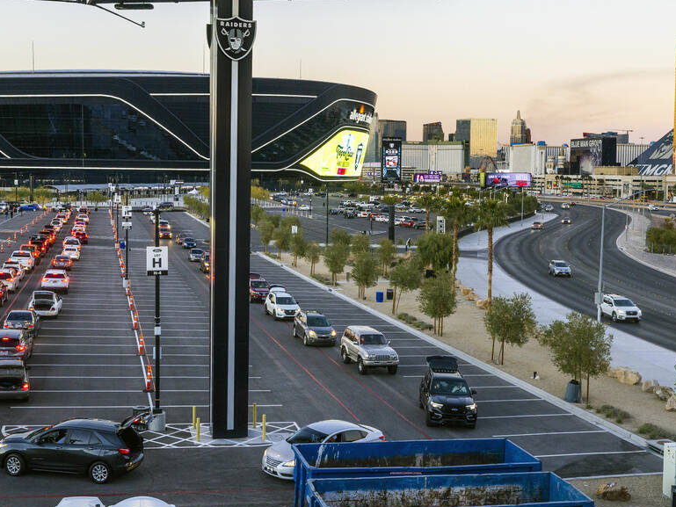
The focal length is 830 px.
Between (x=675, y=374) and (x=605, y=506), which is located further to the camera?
(x=675, y=374)

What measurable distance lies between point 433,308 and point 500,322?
7638 millimetres

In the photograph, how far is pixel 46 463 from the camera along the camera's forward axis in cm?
2082

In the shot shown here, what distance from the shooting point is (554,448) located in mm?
25305

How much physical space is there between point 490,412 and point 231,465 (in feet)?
36.1

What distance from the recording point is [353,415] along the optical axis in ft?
92.4

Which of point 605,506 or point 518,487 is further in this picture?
point 605,506

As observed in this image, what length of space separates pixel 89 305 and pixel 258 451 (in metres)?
30.2

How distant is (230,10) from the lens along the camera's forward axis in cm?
2525

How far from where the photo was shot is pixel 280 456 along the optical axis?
21366 millimetres

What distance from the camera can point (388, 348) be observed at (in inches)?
1406

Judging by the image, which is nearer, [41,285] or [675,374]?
[675,374]

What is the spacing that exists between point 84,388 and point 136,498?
16.6 m

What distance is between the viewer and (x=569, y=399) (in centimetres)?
3155

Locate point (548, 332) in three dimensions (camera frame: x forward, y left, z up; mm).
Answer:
(35523, -8972, -3367)

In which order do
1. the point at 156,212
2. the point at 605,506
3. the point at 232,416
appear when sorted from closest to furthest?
the point at 605,506 < the point at 232,416 < the point at 156,212

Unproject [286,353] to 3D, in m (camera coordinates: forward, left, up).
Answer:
(39.19, 2.44, -4.72)

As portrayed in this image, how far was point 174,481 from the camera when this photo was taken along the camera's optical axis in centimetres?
2098

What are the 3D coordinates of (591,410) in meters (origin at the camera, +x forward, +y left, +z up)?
(30.27, -9.17, -5.70)

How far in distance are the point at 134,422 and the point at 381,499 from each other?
8.46 m

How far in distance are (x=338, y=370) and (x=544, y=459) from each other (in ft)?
43.6

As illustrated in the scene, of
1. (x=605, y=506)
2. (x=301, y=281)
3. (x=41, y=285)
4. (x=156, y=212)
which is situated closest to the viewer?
(x=605, y=506)

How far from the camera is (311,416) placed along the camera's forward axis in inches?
1103
